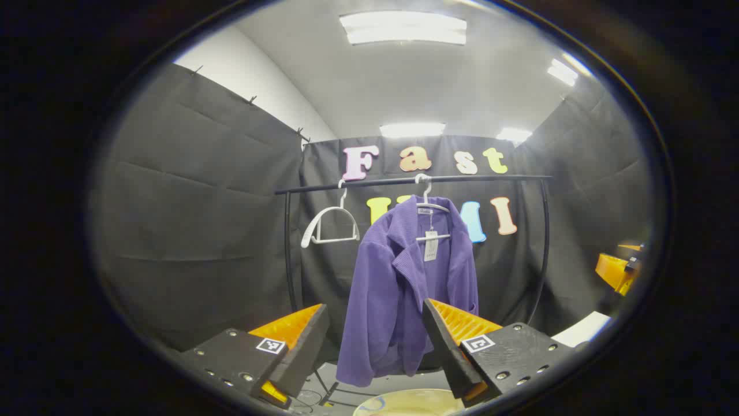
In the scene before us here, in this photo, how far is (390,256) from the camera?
37.8cm

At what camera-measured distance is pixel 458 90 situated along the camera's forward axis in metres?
1.708

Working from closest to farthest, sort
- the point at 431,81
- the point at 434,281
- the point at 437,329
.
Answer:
1. the point at 437,329
2. the point at 434,281
3. the point at 431,81

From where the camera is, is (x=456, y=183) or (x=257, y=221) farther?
(x=456, y=183)

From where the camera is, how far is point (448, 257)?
50.5 cm

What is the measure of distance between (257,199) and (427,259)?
985 mm

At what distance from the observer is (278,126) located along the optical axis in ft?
3.835

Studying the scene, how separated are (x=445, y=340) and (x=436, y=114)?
9.993 feet

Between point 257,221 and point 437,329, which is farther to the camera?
point 257,221

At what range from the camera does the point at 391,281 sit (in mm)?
368

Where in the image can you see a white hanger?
[426, 204]

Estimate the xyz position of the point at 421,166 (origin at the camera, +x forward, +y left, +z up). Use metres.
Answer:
(1.280, -0.387, 0.367)

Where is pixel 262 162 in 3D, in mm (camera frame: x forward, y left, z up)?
(1019, 686, 350)

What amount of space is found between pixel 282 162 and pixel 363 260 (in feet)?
3.771

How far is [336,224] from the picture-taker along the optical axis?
4.099 ft

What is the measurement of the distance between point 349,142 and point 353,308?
4.581 feet

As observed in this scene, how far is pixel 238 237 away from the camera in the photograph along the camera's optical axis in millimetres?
803

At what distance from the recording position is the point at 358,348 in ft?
0.998
